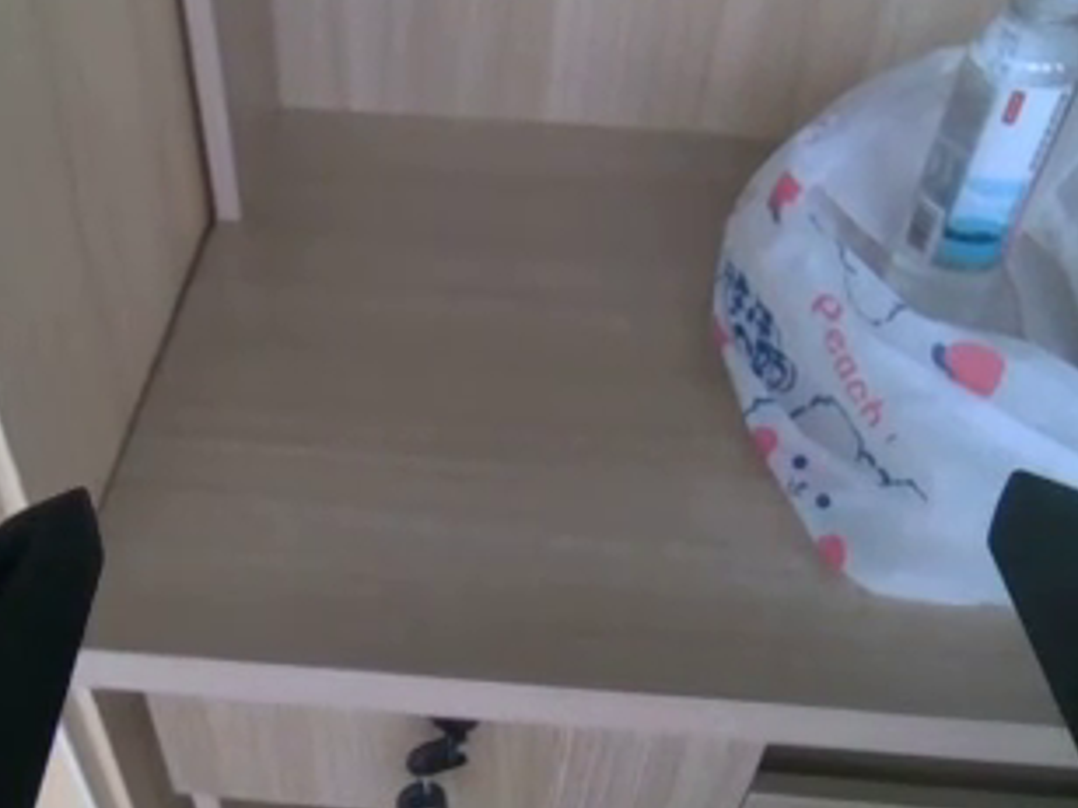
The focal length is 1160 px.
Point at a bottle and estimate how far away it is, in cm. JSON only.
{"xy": [1020, 75], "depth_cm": 52.3}
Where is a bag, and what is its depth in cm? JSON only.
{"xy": [904, 407], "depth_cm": 47.8}
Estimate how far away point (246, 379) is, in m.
0.580
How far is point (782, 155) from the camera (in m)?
0.545
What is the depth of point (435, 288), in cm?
62.8
